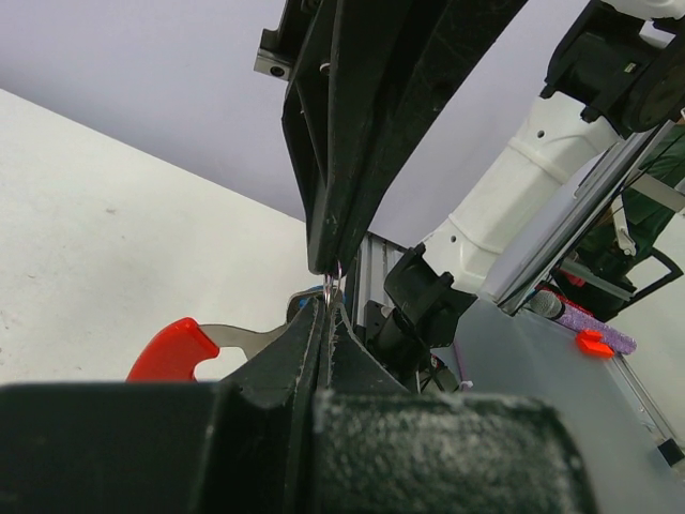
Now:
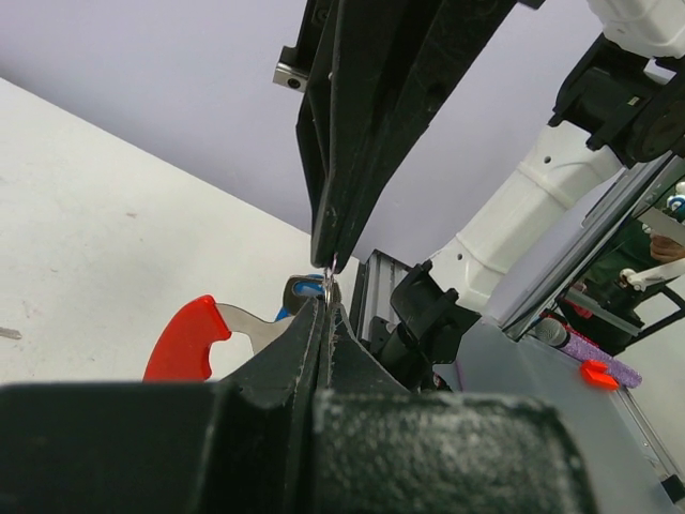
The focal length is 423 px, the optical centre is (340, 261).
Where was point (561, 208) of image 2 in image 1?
[556, 183]
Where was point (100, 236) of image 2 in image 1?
[78, 236]
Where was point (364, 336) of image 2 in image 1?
[359, 321]
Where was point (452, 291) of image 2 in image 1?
[446, 275]
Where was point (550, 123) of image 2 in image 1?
[542, 95]
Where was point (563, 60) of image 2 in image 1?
[552, 25]
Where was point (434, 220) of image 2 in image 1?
[424, 198]
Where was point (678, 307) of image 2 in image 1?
[668, 270]
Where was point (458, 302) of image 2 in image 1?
[454, 286]
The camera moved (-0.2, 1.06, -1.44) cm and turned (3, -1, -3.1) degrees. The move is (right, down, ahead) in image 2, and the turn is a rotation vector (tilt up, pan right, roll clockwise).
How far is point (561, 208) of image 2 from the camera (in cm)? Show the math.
Same point in image 1: (556, 183)
Lens distortion: small
With the camera's turn undone = (556, 183) rotated by (-3, 1, 3.1) degrees = (567, 217)
Disparity in y = 217 − 208 = 9 px, too small to triangulate
Depth ≈ 38.8 cm
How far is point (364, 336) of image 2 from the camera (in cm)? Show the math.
Same point in image 1: (359, 321)
Lens distortion: small
With the camera's turn undone = (359, 321) rotated by (-3, 1, 3.1) degrees = (363, 345)
Disparity in y = 345 − 336 = 9 px, too small to triangulate
Depth ≈ 57.0 cm
